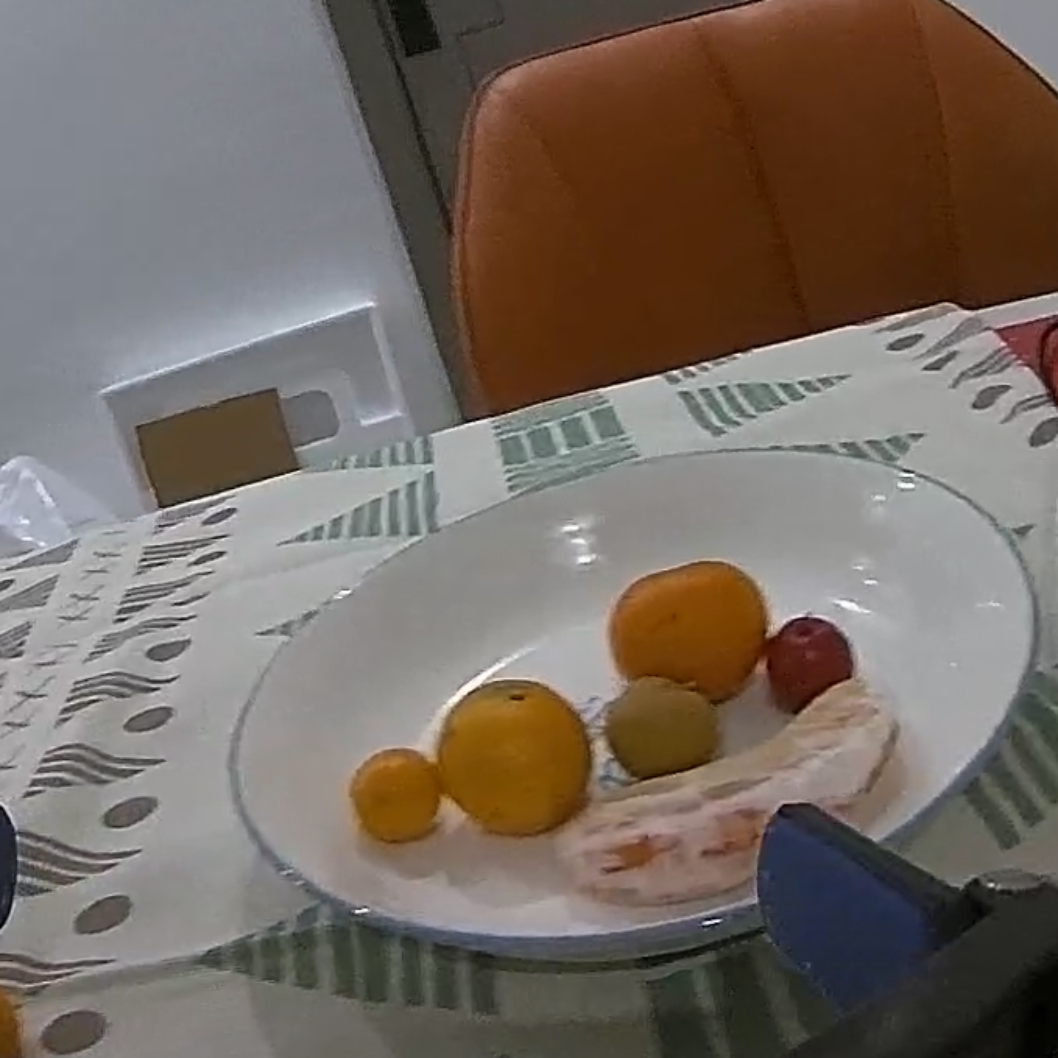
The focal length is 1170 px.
1. From the point of view of a person staring straight into this camera, is the small orange at (691, 622) toward their left or right?
A: right
B: left
B
2. Is the small orange at (691, 622) closest to the right or left edge of the photo?
A: left
B: right
B
